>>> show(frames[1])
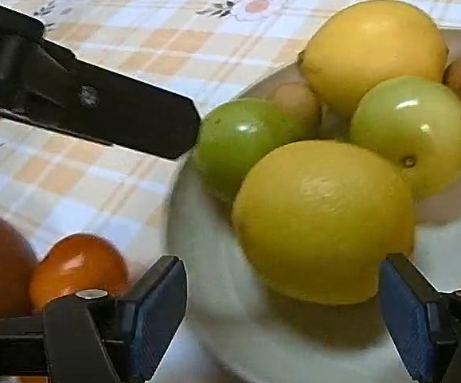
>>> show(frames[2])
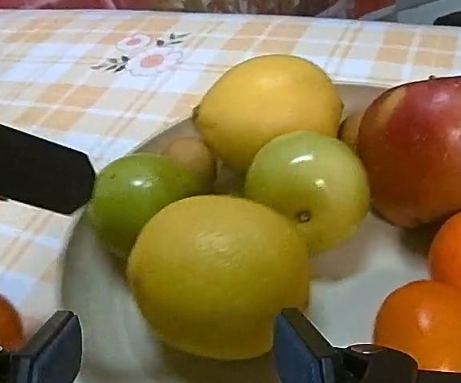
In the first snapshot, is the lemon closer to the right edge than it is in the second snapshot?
Yes
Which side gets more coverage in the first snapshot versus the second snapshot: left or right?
Left
